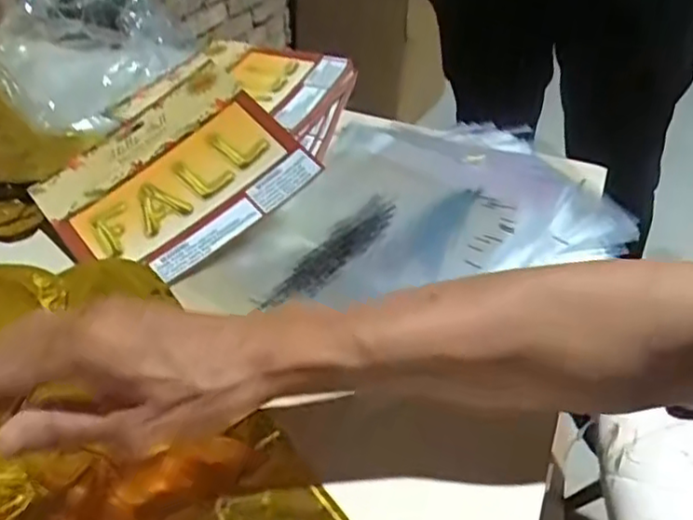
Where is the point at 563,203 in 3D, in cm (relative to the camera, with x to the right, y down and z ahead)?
(19.1, -5.0, 57.7)

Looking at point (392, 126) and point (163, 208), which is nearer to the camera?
point (163, 208)

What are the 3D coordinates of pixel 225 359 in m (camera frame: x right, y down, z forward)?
(-0.056, 0.046, 0.307)

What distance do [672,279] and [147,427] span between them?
26.7 centimetres

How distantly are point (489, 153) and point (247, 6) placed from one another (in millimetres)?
1624

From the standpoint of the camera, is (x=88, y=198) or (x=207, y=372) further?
(x=88, y=198)

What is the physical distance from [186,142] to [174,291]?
0.141 m

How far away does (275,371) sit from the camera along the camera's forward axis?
1.016 feet

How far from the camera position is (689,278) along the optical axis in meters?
0.333

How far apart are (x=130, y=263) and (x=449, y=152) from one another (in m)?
0.323

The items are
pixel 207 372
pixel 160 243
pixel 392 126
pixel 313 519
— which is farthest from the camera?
pixel 392 126

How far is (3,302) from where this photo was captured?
0.455m

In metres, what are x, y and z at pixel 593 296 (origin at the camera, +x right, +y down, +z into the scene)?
(0.125, 0.019, 0.332)

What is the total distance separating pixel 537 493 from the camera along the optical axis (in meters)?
0.367

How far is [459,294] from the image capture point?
1.133 ft

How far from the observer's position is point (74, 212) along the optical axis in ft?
1.743

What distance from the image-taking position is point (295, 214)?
560mm

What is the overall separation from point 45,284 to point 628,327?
0.391 m

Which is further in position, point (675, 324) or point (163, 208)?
point (163, 208)

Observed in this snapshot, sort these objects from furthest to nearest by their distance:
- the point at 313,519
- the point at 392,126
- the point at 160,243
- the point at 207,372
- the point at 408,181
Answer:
the point at 392,126 → the point at 408,181 → the point at 160,243 → the point at 313,519 → the point at 207,372

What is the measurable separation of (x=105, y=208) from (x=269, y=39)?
1957mm

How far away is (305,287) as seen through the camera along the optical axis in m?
0.499

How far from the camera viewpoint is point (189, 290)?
1.610 feet
